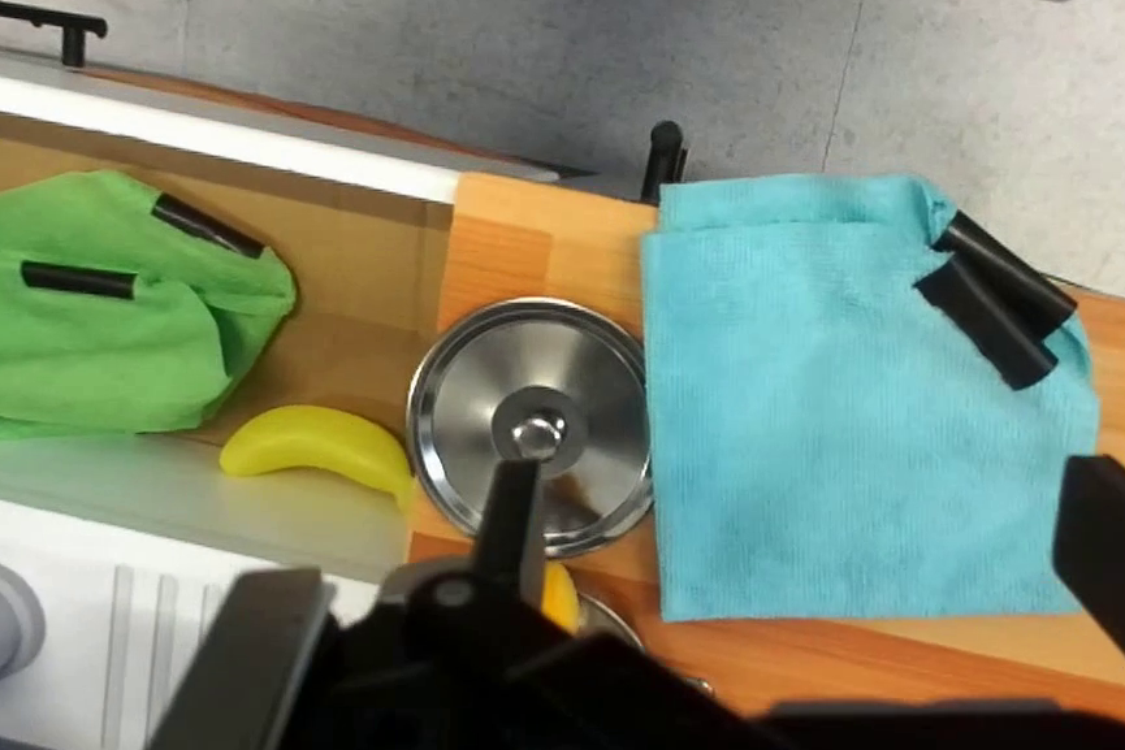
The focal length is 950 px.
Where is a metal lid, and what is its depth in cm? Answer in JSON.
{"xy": [533, 373], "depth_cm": 35.5}
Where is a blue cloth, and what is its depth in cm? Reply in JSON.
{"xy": [853, 437], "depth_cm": 34.4}
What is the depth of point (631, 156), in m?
0.94
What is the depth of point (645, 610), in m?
0.37
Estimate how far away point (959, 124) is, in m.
0.91
